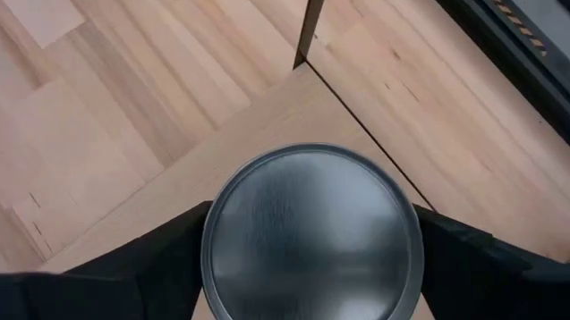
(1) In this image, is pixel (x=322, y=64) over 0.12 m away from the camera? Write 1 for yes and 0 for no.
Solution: 1
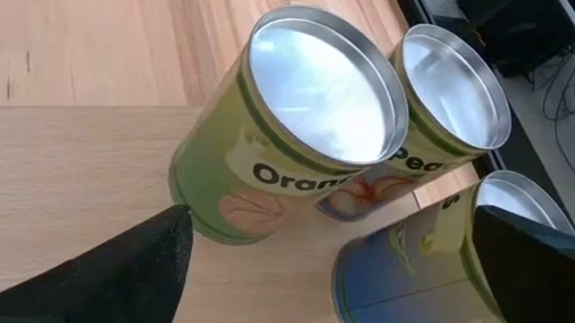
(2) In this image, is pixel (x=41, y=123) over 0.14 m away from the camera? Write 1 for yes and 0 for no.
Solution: 1
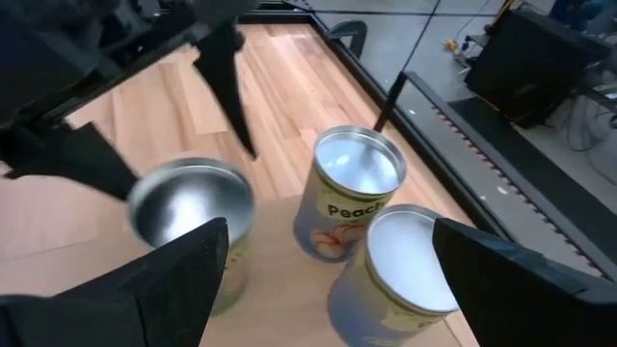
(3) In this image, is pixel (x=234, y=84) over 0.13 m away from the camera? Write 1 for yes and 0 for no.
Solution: 1
